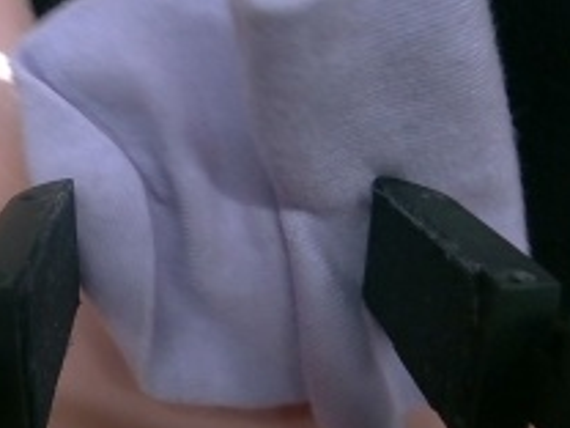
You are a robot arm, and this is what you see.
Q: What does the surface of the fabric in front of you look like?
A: It is creased and folded, with a fine woven texture.
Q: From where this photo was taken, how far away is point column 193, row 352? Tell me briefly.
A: 3.9 inches, roughly.
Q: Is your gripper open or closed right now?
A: It is open, with a wide gap between the jaws.
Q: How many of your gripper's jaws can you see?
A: Two gripper jaws are visible.
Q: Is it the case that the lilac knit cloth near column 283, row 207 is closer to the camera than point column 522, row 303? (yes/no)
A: no
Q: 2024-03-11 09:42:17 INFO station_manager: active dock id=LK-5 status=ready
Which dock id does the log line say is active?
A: LK-5
